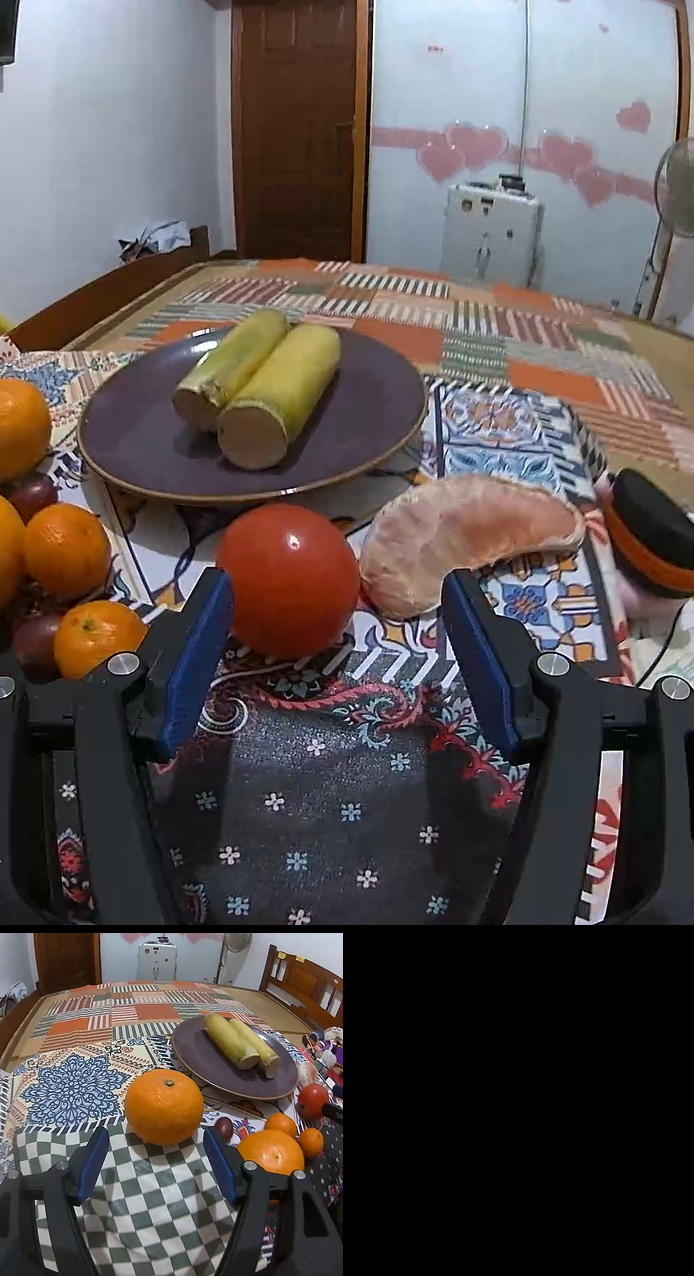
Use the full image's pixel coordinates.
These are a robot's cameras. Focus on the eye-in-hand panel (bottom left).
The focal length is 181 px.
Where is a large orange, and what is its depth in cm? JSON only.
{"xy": [163, 1106], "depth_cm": 12.8}
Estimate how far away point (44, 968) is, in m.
1.792
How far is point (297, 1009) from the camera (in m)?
1.044
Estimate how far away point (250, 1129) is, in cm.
17.0
